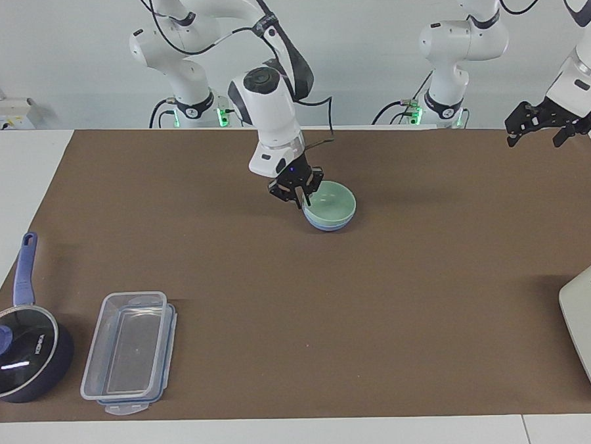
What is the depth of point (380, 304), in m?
0.924
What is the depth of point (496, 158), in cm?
118.5
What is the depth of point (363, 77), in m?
1.850
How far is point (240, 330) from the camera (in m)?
0.883
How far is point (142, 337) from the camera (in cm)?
86.7
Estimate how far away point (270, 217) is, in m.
1.056
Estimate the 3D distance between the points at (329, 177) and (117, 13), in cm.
112.5
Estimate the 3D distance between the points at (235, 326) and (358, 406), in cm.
30.8
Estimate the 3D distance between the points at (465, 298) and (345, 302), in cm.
28.2
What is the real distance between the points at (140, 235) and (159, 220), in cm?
6.0
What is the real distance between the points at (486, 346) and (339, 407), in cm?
34.5
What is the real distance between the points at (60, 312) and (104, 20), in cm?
120.9
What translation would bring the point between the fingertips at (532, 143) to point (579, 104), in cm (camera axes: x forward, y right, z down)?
-20.3, -3.9, -2.3
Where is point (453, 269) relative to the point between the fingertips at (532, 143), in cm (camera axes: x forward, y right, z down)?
20.0, -8.6, 27.3
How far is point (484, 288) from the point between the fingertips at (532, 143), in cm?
35.6
